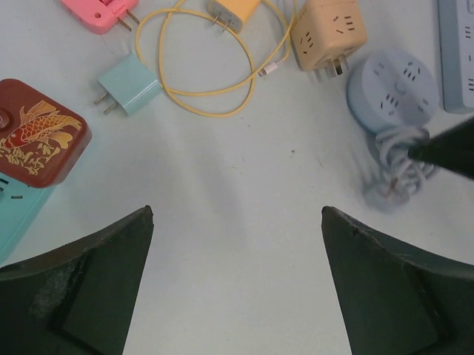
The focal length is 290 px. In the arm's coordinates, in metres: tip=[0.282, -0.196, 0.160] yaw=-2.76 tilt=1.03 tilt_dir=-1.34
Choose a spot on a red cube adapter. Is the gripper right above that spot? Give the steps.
Red cube adapter: pixel (99, 15)
Where the gripper would land: (203, 216)
Error right in the picture ≈ -0.104 m
Error up in the picture ≈ 0.194 m
Picture right, in the arm's axes = (cos(yaw), sin(yaw)) = (cos(-2.76), sin(-2.76)) = (-0.928, -0.372)
Picture up, in the arm's axes = (-sin(yaw), cos(yaw)) = (0.372, -0.928)
Move = error right × picture right + error up × picture up = -0.104 × (-0.928, -0.372) + 0.194 × (0.372, -0.928) = (0.169, -0.141) m
Goal = tip + move = (0.282, -0.196) + (0.169, -0.141) = (0.451, -0.337) m
Length of the move = √(0.169² + (-0.141)²) = 0.220 m
Lined up (within 0.02 m)? 0.220 ≥ 0.02, so no
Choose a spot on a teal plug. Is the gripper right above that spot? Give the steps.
Teal plug: pixel (129, 83)
Where the gripper would land: (203, 216)
Error right in the picture ≈ -0.072 m
Error up in the picture ≈ 0.123 m
Picture right, in the arm's axes = (cos(yaw), sin(yaw)) = (cos(-2.76), sin(-2.76)) = (-0.928, -0.372)
Picture up, in the arm's axes = (-sin(yaw), cos(yaw)) = (0.372, -0.928)
Move = error right × picture right + error up × picture up = -0.072 × (-0.928, -0.372) + 0.123 × (0.372, -0.928) = (0.113, -0.087) m
Goal = tip + move = (0.282, -0.196) + (0.113, -0.087) = (0.395, -0.283) m
Length of the move = √(0.113² + (-0.087)²) = 0.143 m
Lined up (within 0.02 m)? 0.143 ≥ 0.02, so no
